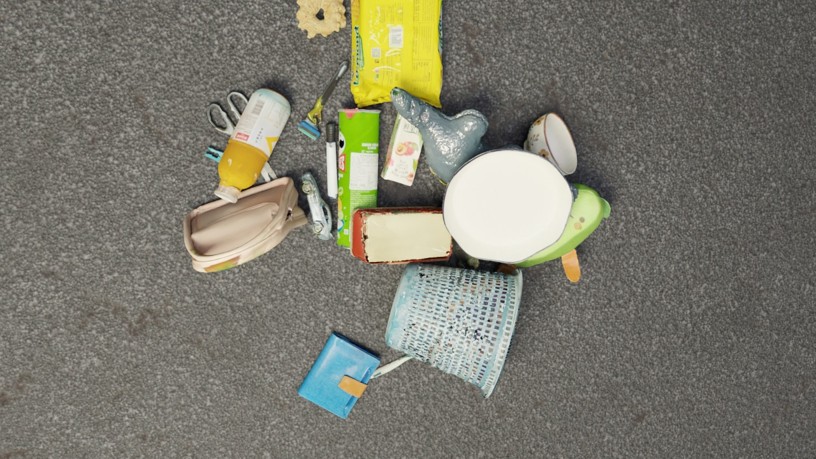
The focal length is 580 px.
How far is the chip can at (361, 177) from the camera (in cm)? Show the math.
Edge pixels: (354, 108), (350, 246)
Physical span parallel to the image plane ≈ 23.6 cm
Apparent span = √((354 - 350)² + (246 - 108)²) = 138 px
Distance = focal length × physical span / apparent span = 580 × 23.6 / 138 = 99.2 cm
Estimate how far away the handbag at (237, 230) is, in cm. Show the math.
Edge pixels: (185, 247), (299, 207)
Physical span parallel to the image plane ≈ 18.7 cm
Apparent span = √((299 - 185)² + (247 - 207)²) = 121 px
Distance = focal length × physical span / apparent span = 580 × 18.7 / 121 = 89.6 cm
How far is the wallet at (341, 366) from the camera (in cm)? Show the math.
Edge pixels: (356, 345), (320, 406)
Physical span parallel to the image plane ≈ 13.1 cm
Apparent span = √((356 - 320)² + (406 - 345)²) = 71 px
Distance = focal length × physical span / apparent span = 580 × 13.1 / 71 = 107.0 cm
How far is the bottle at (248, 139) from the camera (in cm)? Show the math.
Edge pixels: (276, 92), (223, 199)
Physical span parallel to the image plane ≈ 19.3 cm
Apparent span = √((276 - 223)² + (199 - 92)²) = 119 px
Distance = focal length × physical span / apparent span = 580 × 19.3 / 119 = 94.1 cm
